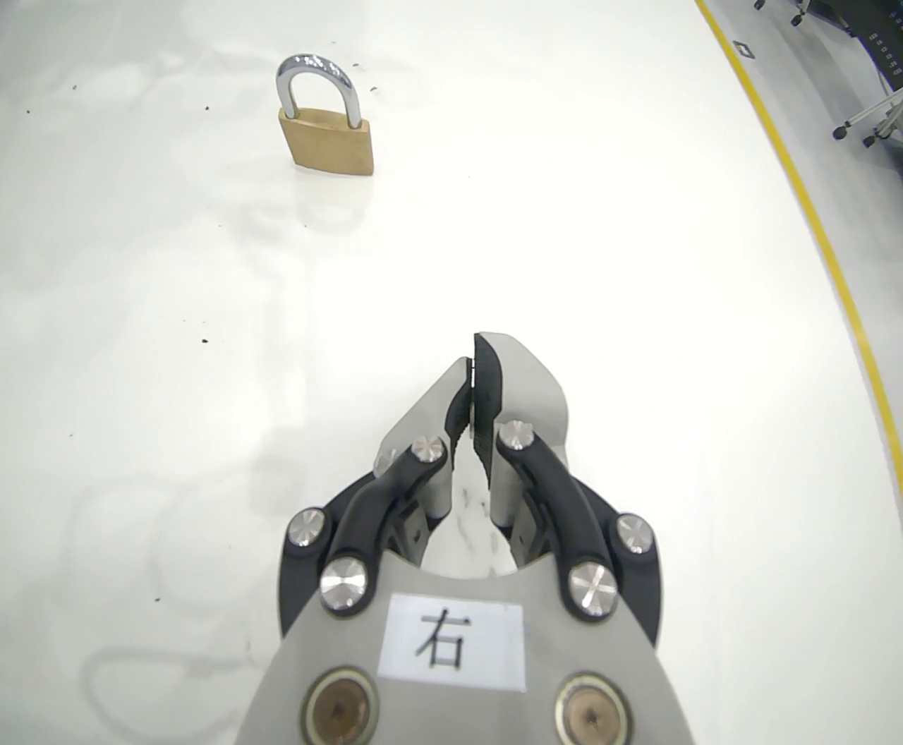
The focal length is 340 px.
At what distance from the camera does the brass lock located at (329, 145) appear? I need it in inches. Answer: 7.0 inches
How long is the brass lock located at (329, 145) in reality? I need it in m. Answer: 0.060 meters
